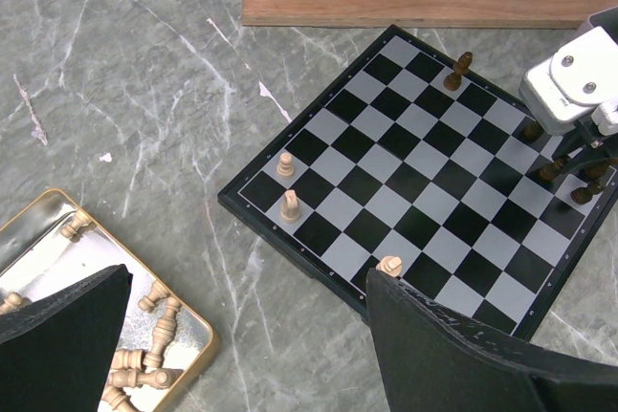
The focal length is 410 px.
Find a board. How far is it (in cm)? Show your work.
Position in the image: (417, 185)
Edge pixels: (297, 118), (564, 283)
Span in the image = √((564 − 297)² + (283 − 118)²) = 314 px
Actual span ≈ 27.9 cm
Distance from the camera = focal length × actual span ÷ span in the image = 410 × 27.9 ÷ 314 = 36.4 cm
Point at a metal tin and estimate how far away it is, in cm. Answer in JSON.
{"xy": [29, 262], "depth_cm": 36.7}
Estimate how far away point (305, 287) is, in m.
0.364
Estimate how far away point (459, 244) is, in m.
0.361
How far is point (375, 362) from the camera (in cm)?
34.1
